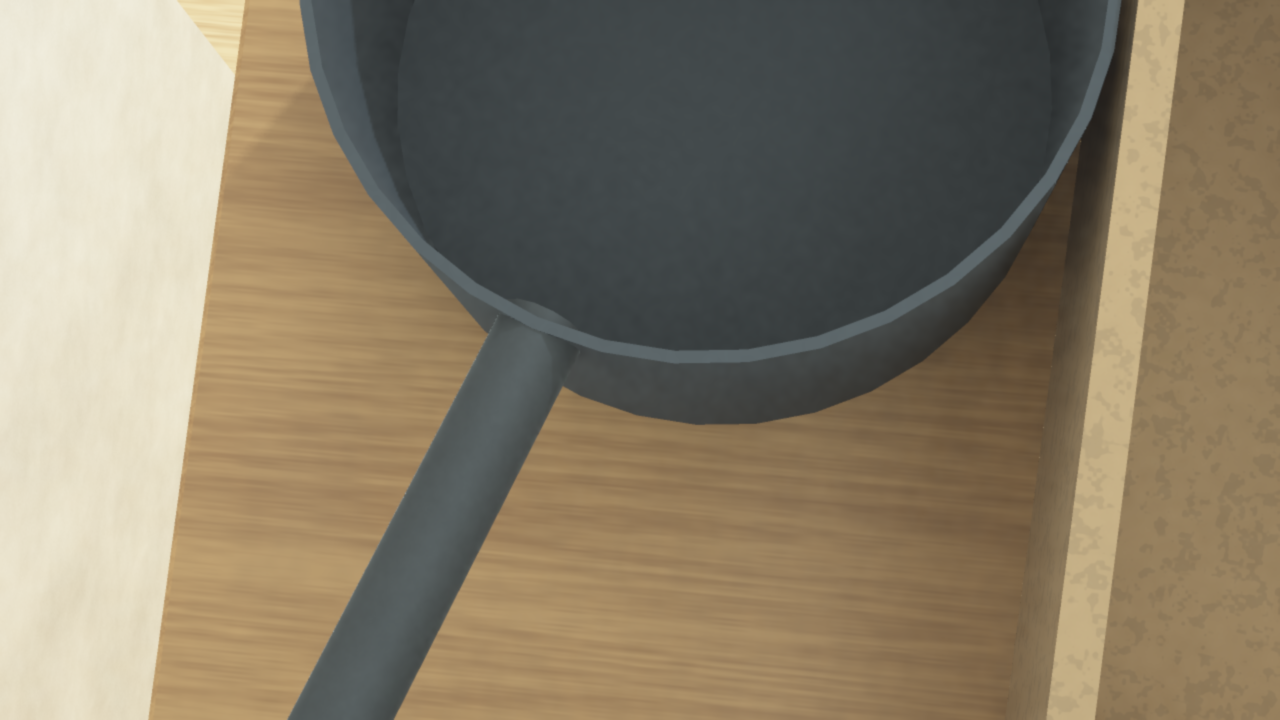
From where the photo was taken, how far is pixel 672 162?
69.7cm

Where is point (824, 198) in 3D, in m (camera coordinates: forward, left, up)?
(0.692, -0.052, 0.046)

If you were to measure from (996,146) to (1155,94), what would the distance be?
0.396ft

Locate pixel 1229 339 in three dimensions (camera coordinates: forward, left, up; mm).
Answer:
(679, -164, 6)

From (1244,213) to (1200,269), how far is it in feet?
0.067

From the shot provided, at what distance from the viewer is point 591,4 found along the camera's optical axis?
70.7cm

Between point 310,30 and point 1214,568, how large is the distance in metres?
0.284

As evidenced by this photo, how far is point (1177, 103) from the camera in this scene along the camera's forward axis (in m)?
0.692

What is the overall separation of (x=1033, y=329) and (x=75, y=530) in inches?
25.92

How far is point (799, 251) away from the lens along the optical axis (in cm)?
69.0

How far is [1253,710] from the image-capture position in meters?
0.660

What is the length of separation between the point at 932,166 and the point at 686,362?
0.149 metres

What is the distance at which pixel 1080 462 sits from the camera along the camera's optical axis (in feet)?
1.832

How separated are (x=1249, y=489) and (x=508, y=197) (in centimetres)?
22.3

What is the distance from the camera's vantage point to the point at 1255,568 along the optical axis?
2.189 feet

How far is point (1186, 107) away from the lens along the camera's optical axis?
0.691 metres

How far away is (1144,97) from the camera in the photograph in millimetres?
573

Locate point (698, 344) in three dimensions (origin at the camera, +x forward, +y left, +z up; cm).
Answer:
(68.7, -1.6, 0.4)
